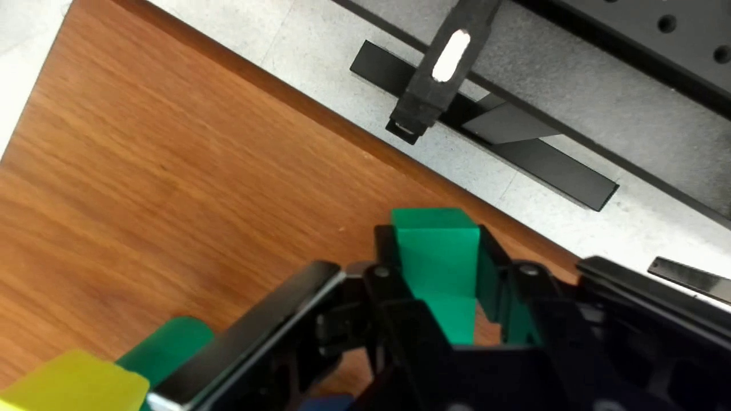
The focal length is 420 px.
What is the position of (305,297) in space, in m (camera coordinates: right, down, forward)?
(-0.016, 0.024, 0.111)

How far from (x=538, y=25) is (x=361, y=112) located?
0.756 meters

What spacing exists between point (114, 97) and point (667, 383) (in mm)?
239

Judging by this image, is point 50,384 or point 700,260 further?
point 700,260

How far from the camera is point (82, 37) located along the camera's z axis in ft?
0.652

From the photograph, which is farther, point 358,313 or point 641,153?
point 641,153

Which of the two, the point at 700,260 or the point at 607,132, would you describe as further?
the point at 700,260

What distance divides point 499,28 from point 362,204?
0.342 feet

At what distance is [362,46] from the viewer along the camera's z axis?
0.897 meters

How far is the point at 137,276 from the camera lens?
210 millimetres

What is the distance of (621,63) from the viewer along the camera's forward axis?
19.3 centimetres

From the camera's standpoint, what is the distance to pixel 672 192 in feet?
0.677

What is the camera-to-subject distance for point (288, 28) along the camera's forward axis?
92.7cm

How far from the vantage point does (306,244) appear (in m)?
0.201

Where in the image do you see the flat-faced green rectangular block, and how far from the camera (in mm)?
[439, 257], 155 mm

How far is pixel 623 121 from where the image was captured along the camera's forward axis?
0.645ft

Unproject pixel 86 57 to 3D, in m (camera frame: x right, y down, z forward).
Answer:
(-0.134, -0.071, 0.200)

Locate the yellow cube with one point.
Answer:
(75, 384)

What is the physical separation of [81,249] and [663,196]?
1.036 metres
